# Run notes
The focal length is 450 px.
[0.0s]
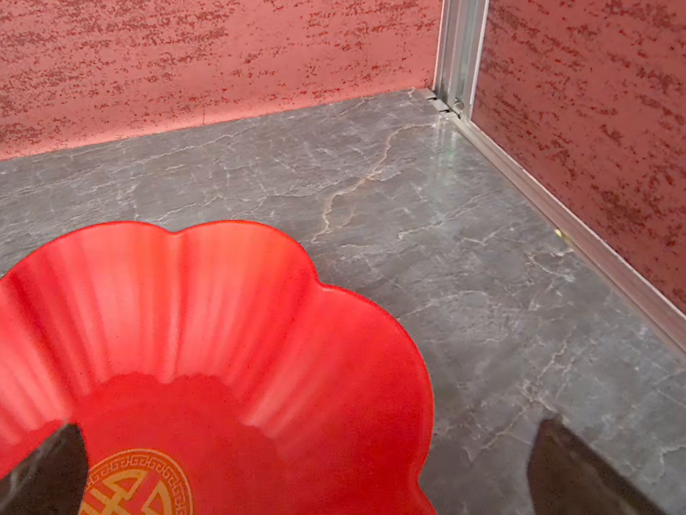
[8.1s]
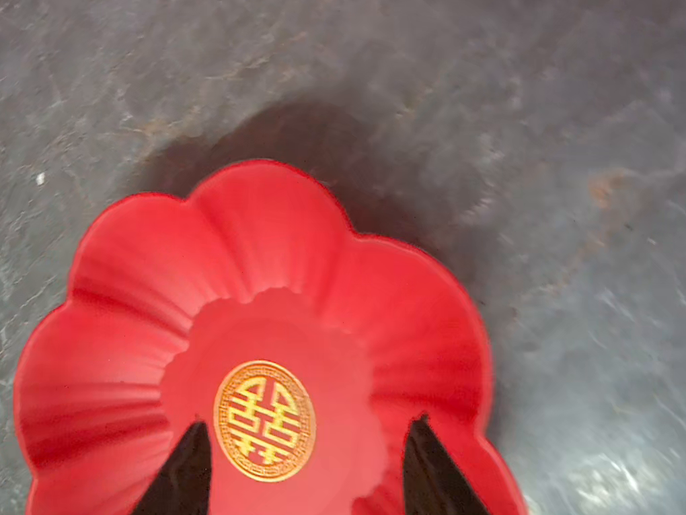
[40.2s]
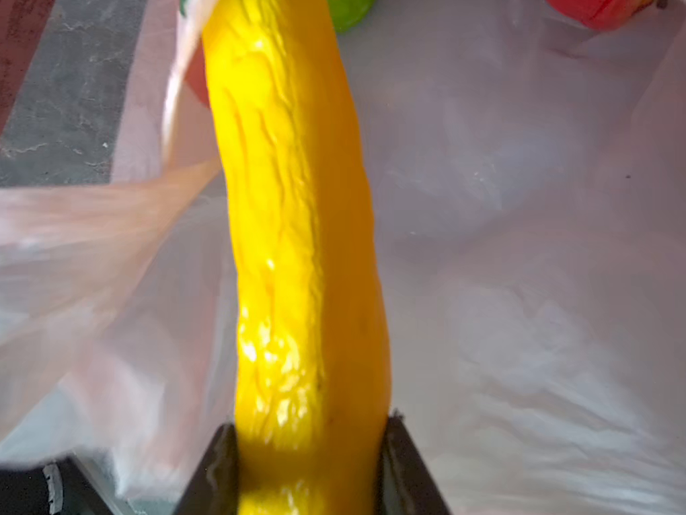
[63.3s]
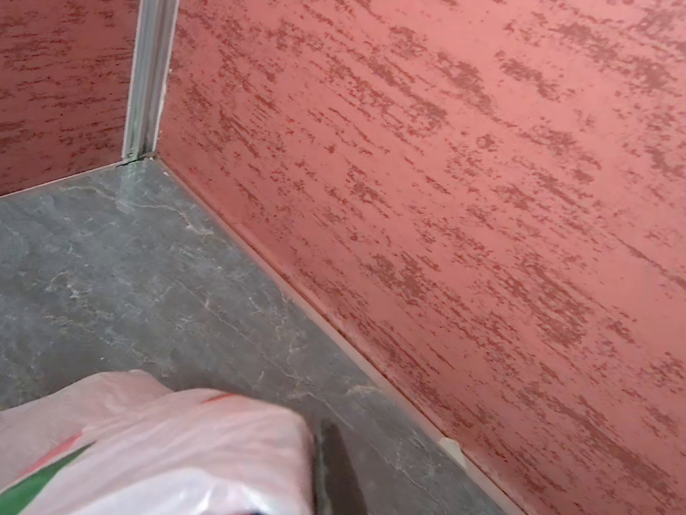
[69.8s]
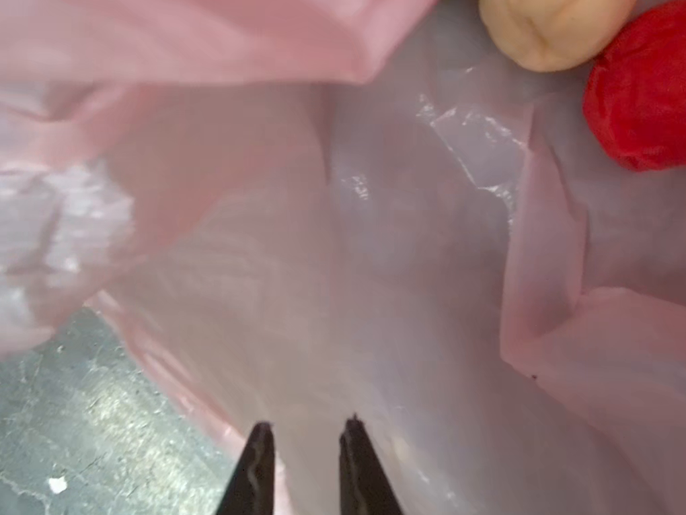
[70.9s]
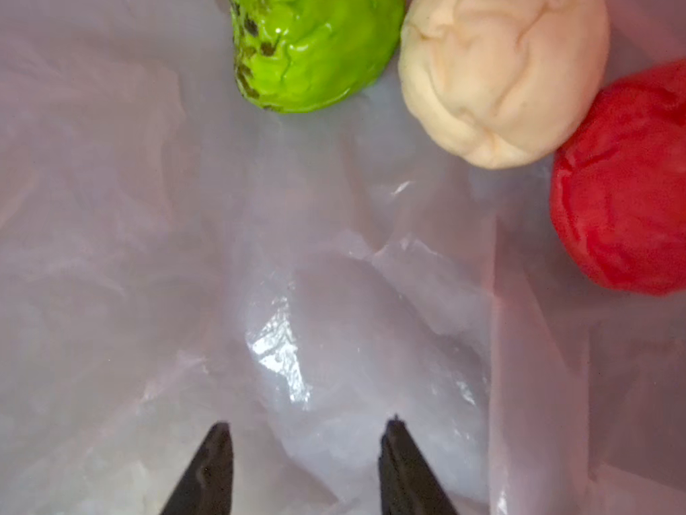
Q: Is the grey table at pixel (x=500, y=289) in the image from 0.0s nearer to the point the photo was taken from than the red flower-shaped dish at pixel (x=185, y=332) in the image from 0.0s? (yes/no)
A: no
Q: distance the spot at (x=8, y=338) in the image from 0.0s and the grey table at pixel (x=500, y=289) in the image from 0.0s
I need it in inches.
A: Somewhere around 10.5 inches.
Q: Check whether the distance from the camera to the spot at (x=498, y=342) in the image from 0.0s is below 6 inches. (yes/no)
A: no
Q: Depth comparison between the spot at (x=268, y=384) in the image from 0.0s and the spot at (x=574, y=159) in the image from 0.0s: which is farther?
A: That's the spot at (x=574, y=159) in the image from 0.0s.
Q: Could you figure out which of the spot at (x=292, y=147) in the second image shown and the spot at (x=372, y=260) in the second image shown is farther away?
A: The spot at (x=292, y=147) in the second image shown is further away.
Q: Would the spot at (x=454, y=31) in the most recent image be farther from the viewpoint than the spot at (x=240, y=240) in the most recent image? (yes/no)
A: no
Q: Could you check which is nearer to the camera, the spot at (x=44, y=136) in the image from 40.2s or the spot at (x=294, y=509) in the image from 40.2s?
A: It looks like the spot at (x=294, y=509) in the image from 40.2s is nearer.
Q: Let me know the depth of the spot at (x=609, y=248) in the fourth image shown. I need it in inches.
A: Around 15.1 inches.
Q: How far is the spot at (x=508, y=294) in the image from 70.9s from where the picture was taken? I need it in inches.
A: I'd estimate 7.3 inches.
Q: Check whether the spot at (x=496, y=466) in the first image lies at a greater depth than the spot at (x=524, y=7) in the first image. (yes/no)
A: no
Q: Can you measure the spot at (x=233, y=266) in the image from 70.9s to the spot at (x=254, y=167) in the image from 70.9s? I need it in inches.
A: Looks like 1.6 inches.
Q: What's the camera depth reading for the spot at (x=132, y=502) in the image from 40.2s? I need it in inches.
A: I'd estimate 14.4 inches.
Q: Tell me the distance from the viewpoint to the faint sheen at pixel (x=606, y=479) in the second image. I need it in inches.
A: 9.0 inches or so.
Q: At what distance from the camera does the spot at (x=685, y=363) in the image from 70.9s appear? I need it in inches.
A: Looks like 7.2 inches.
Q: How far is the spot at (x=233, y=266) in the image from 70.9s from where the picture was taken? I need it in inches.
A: It's roughly 7.4 inches from the lens.
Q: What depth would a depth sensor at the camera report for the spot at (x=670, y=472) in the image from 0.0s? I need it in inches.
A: 8.5 inches from the camera.
